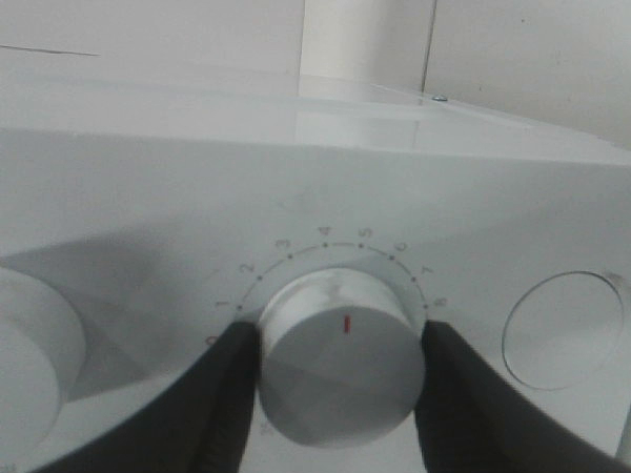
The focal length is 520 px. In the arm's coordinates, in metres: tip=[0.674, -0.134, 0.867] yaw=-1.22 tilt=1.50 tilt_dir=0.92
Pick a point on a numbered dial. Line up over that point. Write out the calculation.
Numbered dial: pixel (339, 365)
Going straight down, the gripper lands at: (337, 361)
Offset right in the image ≈ 0.011 m
Offset up in the image ≈ -0.005 m
Image right, in the arm's axes = (cos(yaw), sin(yaw)) = (cos(-1.22), sin(-1.22)) = (0.344, -0.939)
Image up, in the arm's axes = (-sin(yaw), cos(yaw)) = (0.939, 0.344)
Move = offset right × image right + offset up × image up = 0.011 × (0.344, -0.939) + (-0.005) × (0.939, 0.344) = (-0.001, -0.012) m
Target = tip + move = (0.674, -0.134) + (-0.001, -0.012) = (0.673, -0.146) m
Length of the move = √((-0.001)² + (-0.012)²) = 0.012 m
Lined up to begin with (within 0.02 m)? 0.012 < 0.02, so yes
